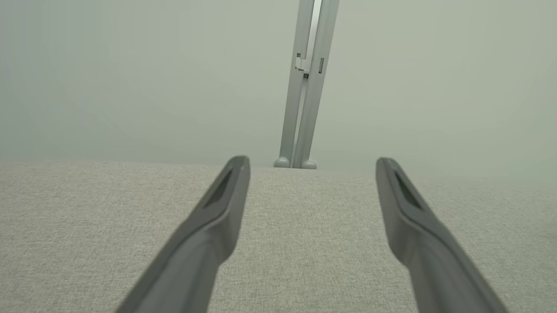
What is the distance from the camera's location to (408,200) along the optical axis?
0.089 meters

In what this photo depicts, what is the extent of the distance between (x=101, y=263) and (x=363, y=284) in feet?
0.755

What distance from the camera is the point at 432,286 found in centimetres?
6.6

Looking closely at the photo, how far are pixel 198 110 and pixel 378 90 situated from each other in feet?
1.408

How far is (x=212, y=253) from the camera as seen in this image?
77mm

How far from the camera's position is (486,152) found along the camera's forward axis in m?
0.881

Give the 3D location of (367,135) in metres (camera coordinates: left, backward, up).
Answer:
(-0.232, -0.803, 0.056)

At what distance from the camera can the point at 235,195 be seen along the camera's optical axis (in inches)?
3.56

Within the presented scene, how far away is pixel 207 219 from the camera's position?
0.080m

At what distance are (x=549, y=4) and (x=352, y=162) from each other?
0.631 metres

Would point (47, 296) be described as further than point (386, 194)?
Yes

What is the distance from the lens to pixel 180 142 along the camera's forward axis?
758 millimetres

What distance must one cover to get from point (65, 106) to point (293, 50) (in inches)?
19.74

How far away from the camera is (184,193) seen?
389 millimetres

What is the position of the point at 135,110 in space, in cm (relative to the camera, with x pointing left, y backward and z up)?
(31.3, -71.1, 10.3)

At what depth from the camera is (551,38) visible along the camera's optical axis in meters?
0.746

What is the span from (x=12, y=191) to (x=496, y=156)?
1.087 meters

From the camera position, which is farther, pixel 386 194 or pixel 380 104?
pixel 380 104

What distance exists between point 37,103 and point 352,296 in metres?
0.735

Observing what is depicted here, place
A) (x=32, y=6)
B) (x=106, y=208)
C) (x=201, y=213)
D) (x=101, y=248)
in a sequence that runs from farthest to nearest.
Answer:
1. (x=32, y=6)
2. (x=106, y=208)
3. (x=101, y=248)
4. (x=201, y=213)

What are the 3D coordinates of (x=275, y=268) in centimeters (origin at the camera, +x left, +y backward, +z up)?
(0.2, -29.3, -10.3)

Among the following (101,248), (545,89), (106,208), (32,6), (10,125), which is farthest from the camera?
(545,89)

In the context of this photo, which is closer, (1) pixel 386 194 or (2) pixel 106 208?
(1) pixel 386 194
